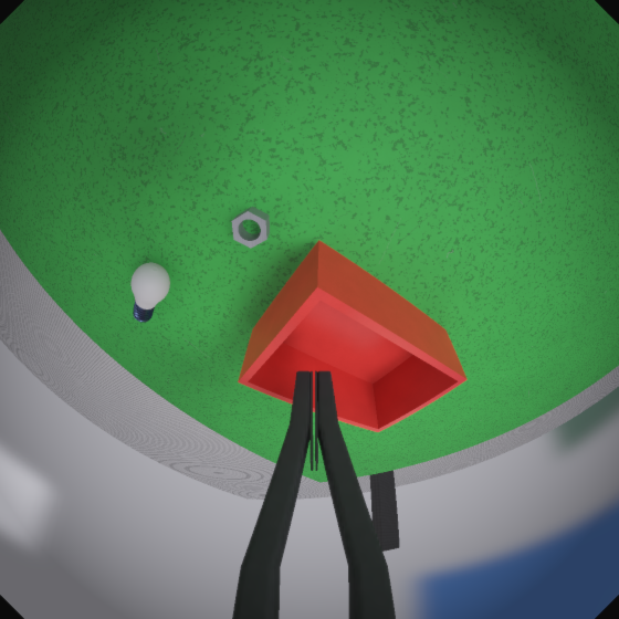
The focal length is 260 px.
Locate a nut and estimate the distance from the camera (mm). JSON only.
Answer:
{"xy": [245, 234], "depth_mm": 120}

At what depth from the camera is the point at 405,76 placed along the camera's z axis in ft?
0.238

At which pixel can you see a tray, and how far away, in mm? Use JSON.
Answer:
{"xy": [349, 347], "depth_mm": 167}

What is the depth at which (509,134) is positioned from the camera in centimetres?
7.9

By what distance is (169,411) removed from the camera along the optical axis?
2014mm

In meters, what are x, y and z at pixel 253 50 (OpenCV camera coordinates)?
(-0.023, -0.106, 0.068)

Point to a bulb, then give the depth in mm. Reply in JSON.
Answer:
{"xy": [148, 290], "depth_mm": 121}

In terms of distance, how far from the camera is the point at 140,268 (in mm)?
121

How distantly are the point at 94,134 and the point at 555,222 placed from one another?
0.267 m

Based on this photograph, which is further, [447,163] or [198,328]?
[198,328]

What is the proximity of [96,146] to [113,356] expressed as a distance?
18.8 cm

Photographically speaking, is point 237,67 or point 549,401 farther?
point 549,401

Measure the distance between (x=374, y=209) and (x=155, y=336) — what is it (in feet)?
0.570

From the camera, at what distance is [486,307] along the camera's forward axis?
5.70 inches

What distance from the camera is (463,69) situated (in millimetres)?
65

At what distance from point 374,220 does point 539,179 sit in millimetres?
101

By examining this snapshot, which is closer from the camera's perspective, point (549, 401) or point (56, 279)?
point (56, 279)

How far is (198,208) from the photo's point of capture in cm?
11.5

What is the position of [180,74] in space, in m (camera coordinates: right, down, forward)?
(-0.057, -0.104, 0.072)

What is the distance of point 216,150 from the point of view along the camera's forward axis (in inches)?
3.83
